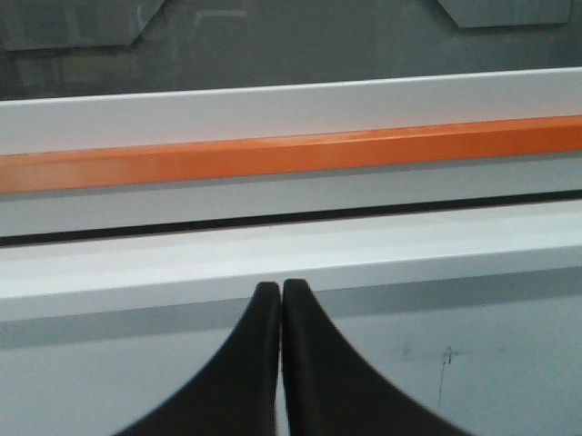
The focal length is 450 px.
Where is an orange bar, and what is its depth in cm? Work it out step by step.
Pixel: (166, 163)
Edges: (289, 136), (292, 171)
Span in pixels = sqrt((292 - 289)^2 + (171 - 136)^2) = 35 px
Real span: about 2.6 cm
Depth = focal length * real span / span in pixels = 450 * 2.6 / 35 = 33.4 cm
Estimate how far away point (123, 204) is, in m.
0.333
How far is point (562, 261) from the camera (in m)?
0.324
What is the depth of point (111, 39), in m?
0.940
